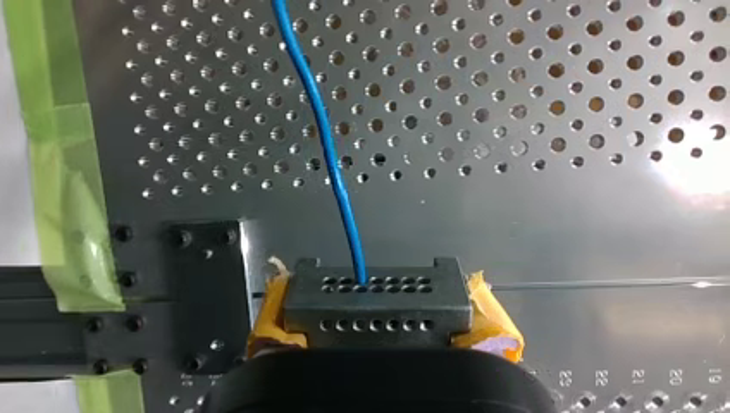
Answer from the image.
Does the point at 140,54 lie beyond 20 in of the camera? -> No
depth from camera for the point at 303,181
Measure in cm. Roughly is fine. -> 31 cm
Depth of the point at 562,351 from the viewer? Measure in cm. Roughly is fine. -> 30 cm
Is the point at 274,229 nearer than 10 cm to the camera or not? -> No
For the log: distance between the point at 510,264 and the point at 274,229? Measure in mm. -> 144 mm
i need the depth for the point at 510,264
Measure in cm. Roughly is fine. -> 30 cm
